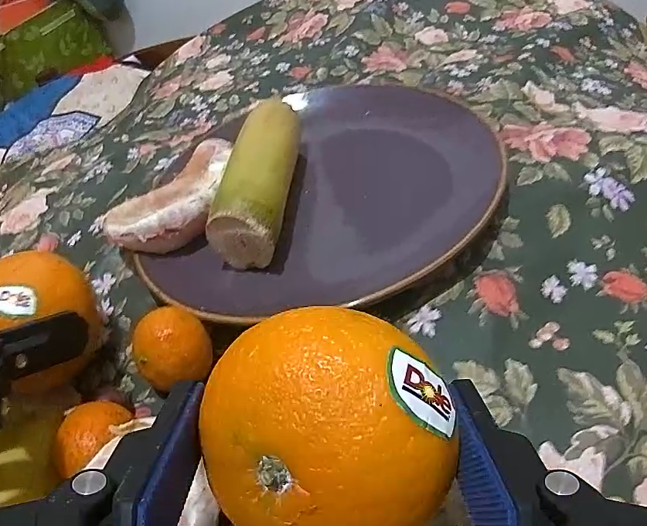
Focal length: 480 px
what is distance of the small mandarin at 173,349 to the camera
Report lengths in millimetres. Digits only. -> 168
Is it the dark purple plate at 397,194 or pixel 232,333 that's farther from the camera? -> dark purple plate at 397,194
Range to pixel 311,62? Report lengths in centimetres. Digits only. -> 45.5
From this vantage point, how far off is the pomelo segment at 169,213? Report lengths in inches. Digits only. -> 8.8
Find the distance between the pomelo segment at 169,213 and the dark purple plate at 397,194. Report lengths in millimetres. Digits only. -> 112
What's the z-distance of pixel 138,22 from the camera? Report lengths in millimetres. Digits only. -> 1498
